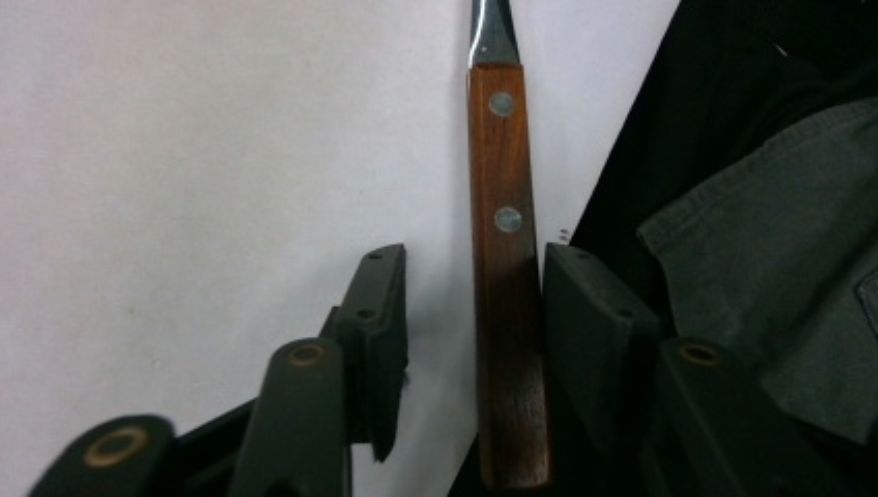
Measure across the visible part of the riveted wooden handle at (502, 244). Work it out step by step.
True span ≈ 1.4 cm
Endpoints: (473, 247), (535, 242)
Span in pixels = √((535 - 473)² + (247 - 242)²) = 62 px
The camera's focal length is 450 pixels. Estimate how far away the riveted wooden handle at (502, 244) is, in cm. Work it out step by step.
Depth = focal length · true span / span in pixels = 450 · 1.4 / 62 = 10.2 cm
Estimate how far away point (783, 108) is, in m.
0.19
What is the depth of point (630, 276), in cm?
16.7
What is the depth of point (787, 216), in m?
0.18
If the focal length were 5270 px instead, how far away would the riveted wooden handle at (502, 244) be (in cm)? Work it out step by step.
Depth = focal length · true span / span in pixels = 5270 · 1.4 / 62 = 119.0 cm
